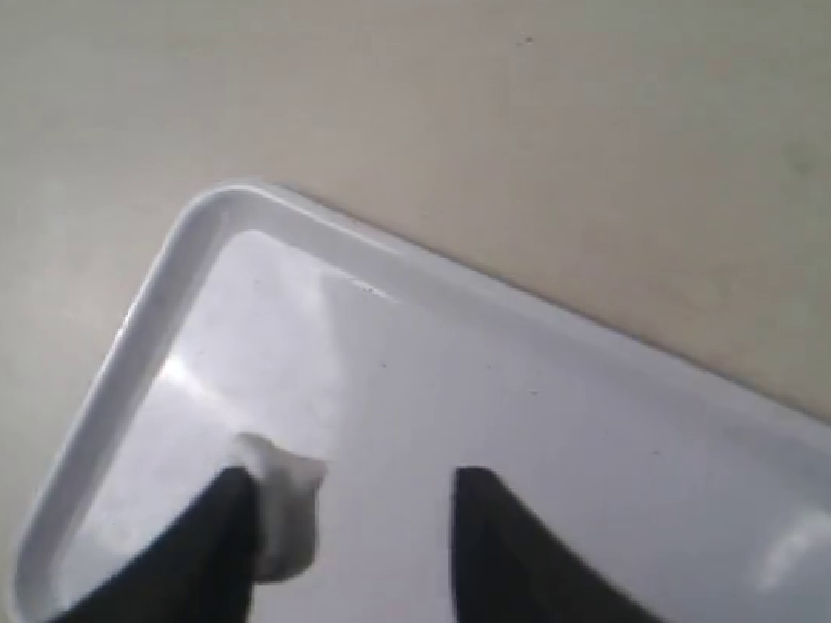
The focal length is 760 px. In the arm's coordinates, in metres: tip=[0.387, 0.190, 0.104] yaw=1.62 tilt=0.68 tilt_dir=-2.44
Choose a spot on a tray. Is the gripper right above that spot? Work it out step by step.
Tray: pixel (562, 446)
Spot straight below the gripper: (524, 490)
Error right in the picture ~ 0.011 m
Error up in the picture ~ 0.012 m
Picture right, in the arm's axes = (cos(yaw), sin(yaw)) = (cos(1.62), sin(1.62)) = (-0.049, 0.999)
Picture up, in the arm's axes = (-sin(yaw), cos(yaw)) = (-0.999, -0.049)
Move = error right * picture right + error up * picture up = 0.011 * (-0.049, 0.999) + 0.012 * (-0.999, -0.049) = (-0.013, 0.010) m
Goal = tip + move = (0.387, 0.190) + (-0.013, 0.010) = (0.374, 0.200) m
Distance to move = sqrt((-0.013)**2 + 0.010**2) = 0.016 m
Lined up (within 0.02 m)? 0.016 < 0.02, so yes
